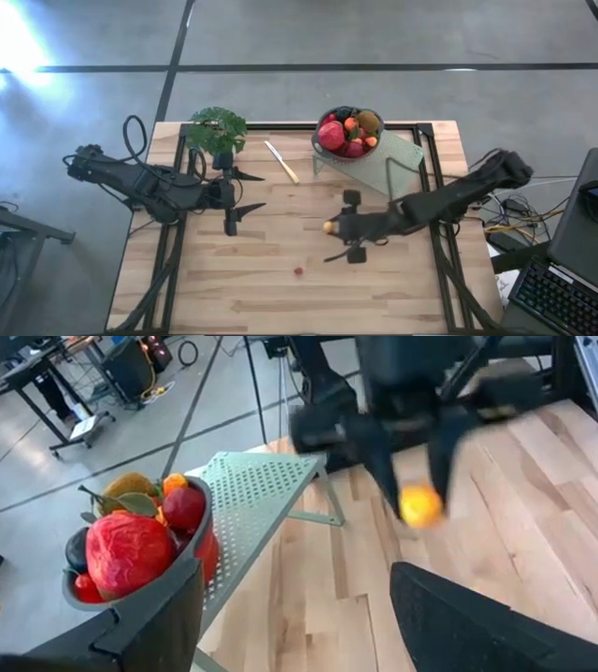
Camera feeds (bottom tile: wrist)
Question: Would the gripper still be short of the orange berry at (420, 505) after advancing 22 cm in the direction it points? (yes/no)
Answer: no

Question: Tell me whether the orange berry at (420, 505) is left or right of the end effector.
Answer: right

Question: In a straight line, how far is the green stand at (260, 512) from the fingertips? No need to be exact.
Answer: 40 cm

